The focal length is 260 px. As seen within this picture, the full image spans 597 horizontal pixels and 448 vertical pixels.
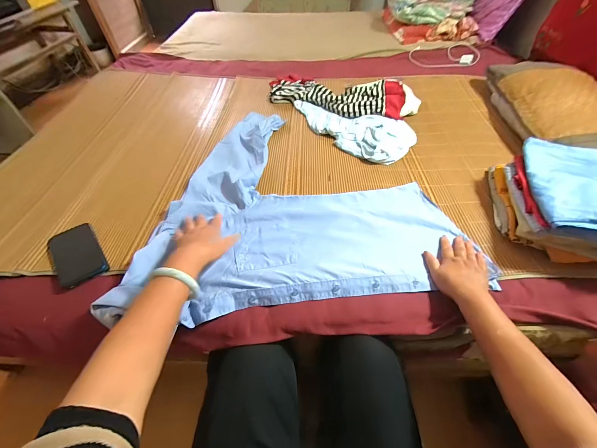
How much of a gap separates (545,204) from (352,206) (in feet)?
1.234

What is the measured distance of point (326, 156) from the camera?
78.2 centimetres

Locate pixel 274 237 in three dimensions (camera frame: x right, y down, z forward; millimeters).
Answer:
(-54, 30, 574)

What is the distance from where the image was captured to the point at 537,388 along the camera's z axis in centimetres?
31.0

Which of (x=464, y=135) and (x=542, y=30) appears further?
(x=542, y=30)

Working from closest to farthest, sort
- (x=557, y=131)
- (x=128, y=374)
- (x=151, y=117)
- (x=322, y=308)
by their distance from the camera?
(x=128, y=374) < (x=322, y=308) < (x=557, y=131) < (x=151, y=117)

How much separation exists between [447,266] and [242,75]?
1082 millimetres

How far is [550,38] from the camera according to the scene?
109.3cm

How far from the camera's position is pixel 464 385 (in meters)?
0.716

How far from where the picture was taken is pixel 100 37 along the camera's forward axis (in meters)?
1.999

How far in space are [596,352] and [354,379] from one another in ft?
1.132

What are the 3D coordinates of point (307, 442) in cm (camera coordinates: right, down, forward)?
(1.5, 39.3, 46.3)

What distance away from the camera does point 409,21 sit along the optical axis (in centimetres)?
139.4

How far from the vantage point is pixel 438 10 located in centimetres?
135.3

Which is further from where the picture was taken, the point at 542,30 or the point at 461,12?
the point at 461,12

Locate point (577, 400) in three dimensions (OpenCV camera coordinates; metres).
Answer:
(0.320, 0.202, 0.296)

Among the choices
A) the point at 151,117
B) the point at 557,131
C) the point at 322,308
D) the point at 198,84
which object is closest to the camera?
the point at 322,308

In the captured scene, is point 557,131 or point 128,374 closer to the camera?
point 128,374

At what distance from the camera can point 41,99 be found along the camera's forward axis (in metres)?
1.688

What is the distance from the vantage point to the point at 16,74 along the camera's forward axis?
4.938 ft

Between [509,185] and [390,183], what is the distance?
0.268 m

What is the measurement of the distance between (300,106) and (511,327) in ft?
2.929

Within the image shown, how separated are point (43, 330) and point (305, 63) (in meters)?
1.247
